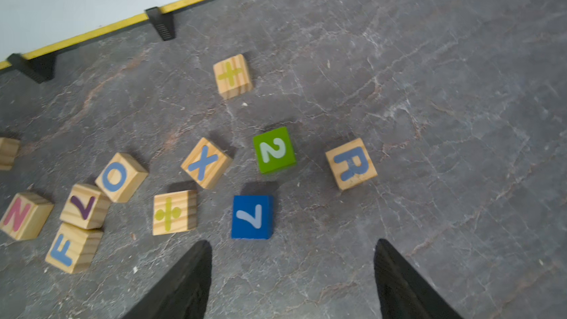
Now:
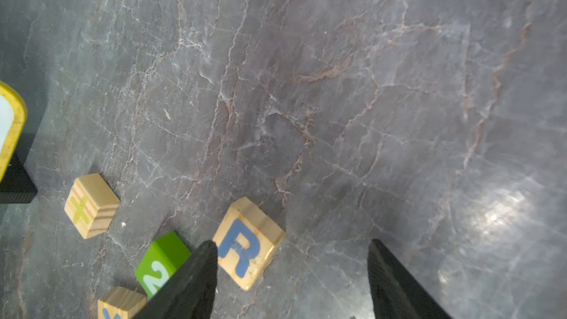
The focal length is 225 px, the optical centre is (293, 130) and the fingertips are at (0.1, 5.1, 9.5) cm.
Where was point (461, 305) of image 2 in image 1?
[460, 268]
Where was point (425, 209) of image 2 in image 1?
[465, 208]
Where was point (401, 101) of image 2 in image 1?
[480, 149]
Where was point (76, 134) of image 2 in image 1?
[242, 28]
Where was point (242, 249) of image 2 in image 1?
[353, 165]
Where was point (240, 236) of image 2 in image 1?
[356, 157]
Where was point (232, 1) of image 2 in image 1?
[412, 39]
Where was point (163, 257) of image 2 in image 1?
[287, 139]
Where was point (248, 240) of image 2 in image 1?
[361, 162]
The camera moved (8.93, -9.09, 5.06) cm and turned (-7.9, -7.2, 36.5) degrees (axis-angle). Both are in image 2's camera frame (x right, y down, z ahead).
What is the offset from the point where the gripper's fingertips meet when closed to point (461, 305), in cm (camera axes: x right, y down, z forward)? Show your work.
In image 1: (460, 268)
Lens distortion: small
With the camera's turn undone = (460, 268) rotated by (7.9, 7.2, -36.5) degrees = (546, 103)
Parallax in y = 103 - 305 = -202 px
Pixels from centre = 103 - 130 = -27 px
Depth = (focal length * move down - pixels from centre * move ahead) / parallax = (225 * (-9.09) - (-27) * 5.06) / (-202) = (-2045.25 - (-136.62)) / (-202) = -1908.63 / (-202) = 9.4 cm
Right of the camera ≈ 7.1 cm
Down from the camera ≈ 6.9 cm
From the fingertips = (right, down, depth) - fingertips = (7.1, 6.9, 9.4) - (0.1, 5.1, 9.5) = (7.0, 1.8, -0.1) cm
Would closing now pinch that exact spot? no
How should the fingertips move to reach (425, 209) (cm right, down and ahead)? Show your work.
In image 1: (465, 208)
Lens distortion: small
With the camera's turn undone = (465, 208) rotated by (7.9, 7.2, -36.5) degrees = (518, 45)
Parallax in y = 45 - 209 = -164 px
Pixels from centre = 45 - 130 = -85 px
Depth = (focal length * move down - pixels from centre * move ahead) / parallax = (225 * (-9.09) - (-85) * 5.06) / (-164) = (-2045.25 - (-430.1)) / (-164) = -1615.15 / (-164) = 9.8 cm
Right of the camera ≈ 5.8 cm
Down from the camera ≈ 3.3 cm
From the fingertips = (right, down, depth) - fingertips = (5.8, 3.3, 9.8) - (0.1, 5.1, 9.5) = (5.7, -1.8, 0.3) cm
Would closing now pinch that exact spot? no
